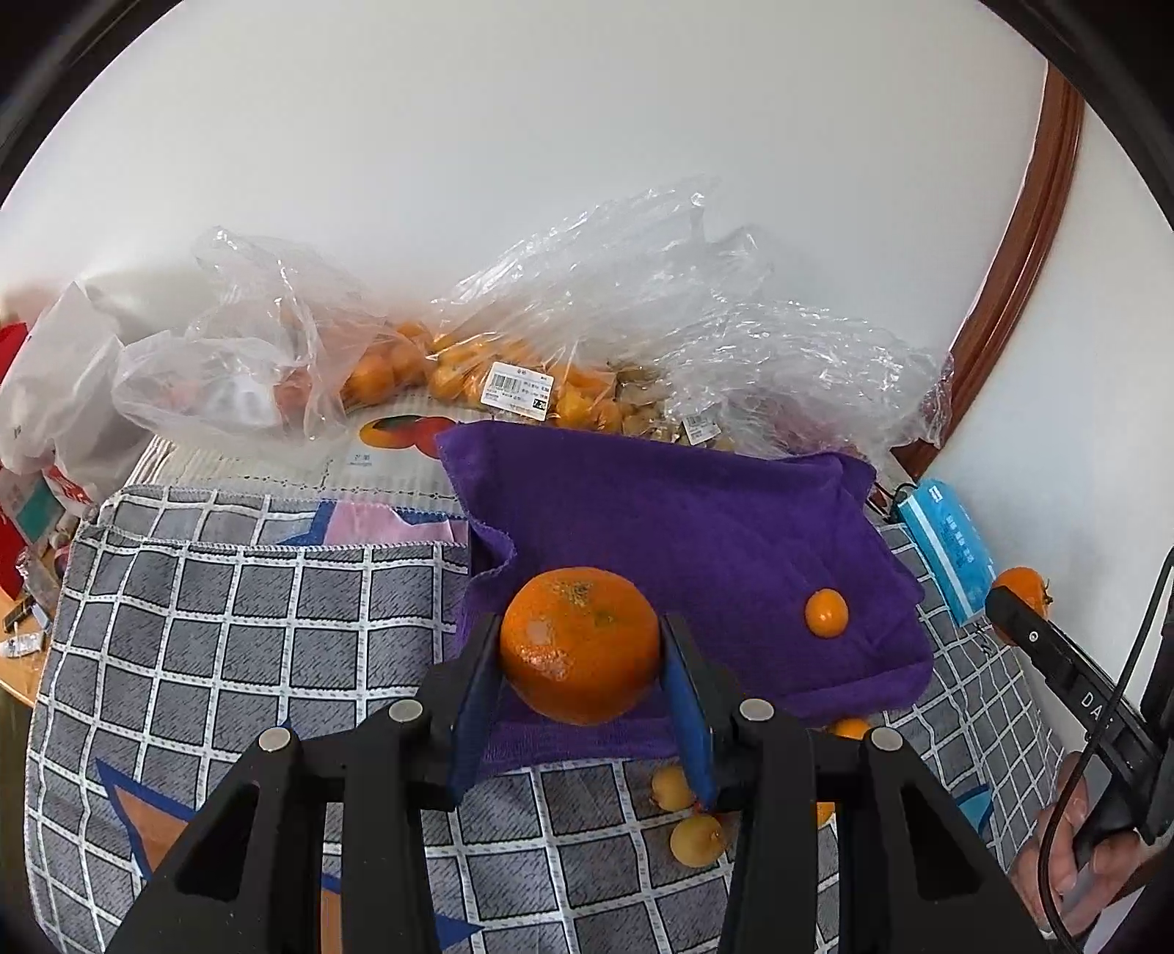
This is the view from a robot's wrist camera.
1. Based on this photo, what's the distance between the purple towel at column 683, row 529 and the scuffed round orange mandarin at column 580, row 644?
9.3 inches
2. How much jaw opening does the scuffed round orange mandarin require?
1.5 inches
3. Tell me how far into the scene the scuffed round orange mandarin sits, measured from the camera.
3.8 inches
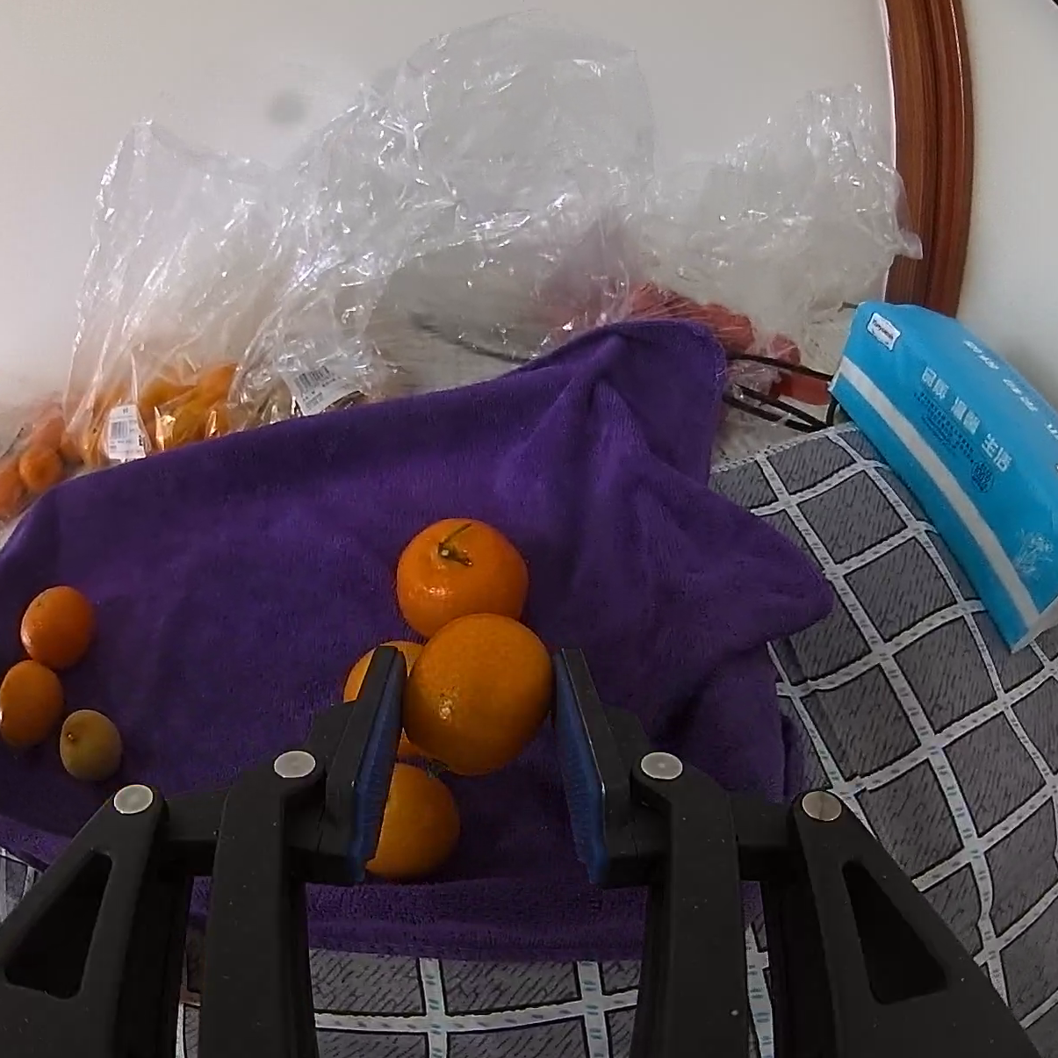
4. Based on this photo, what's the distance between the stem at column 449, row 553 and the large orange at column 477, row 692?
2.6 inches
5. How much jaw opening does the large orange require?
1.1 inches
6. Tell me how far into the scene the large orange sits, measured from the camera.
4.0 inches
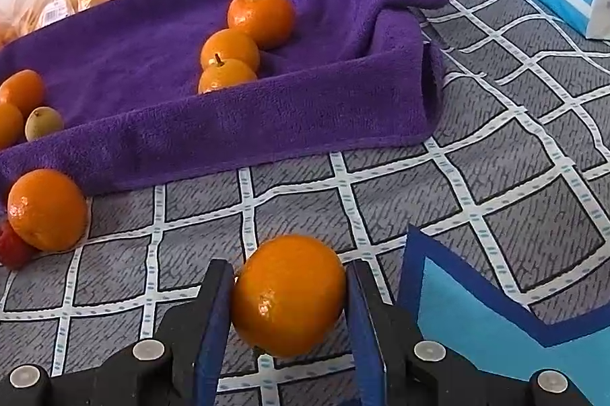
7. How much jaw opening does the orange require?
1.1 inches
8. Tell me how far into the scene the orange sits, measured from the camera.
3.9 inches
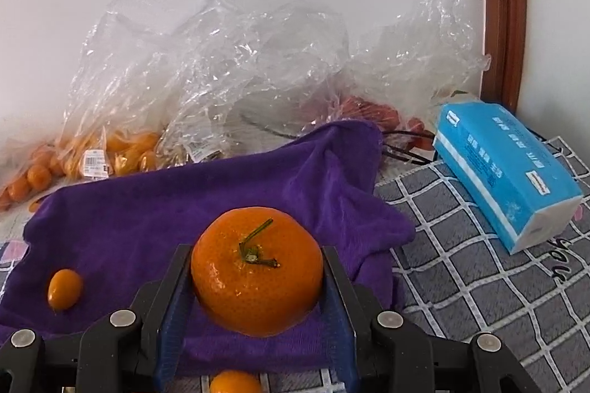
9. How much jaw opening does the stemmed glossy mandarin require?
1.6 inches
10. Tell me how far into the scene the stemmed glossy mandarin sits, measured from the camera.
3.6 inches
